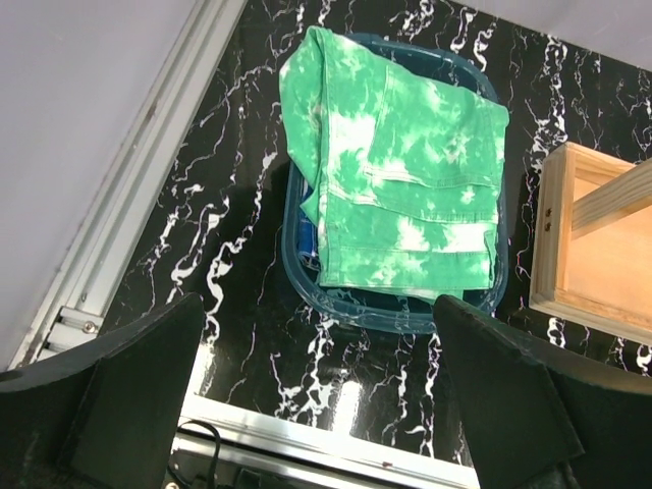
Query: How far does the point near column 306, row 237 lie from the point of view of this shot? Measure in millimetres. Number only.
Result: 416
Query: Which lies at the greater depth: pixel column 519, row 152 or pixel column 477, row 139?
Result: pixel column 519, row 152
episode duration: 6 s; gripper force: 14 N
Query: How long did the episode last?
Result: The episode lasted 6 seconds.
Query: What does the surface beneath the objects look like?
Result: Black marble pattern with white veins
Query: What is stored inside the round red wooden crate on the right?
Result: The wooden object on the right is not round or red; it is angular and light natural wood, and nothing is plainly visible stored in it.
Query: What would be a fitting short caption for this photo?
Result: Gripper above folded clothing in a basket
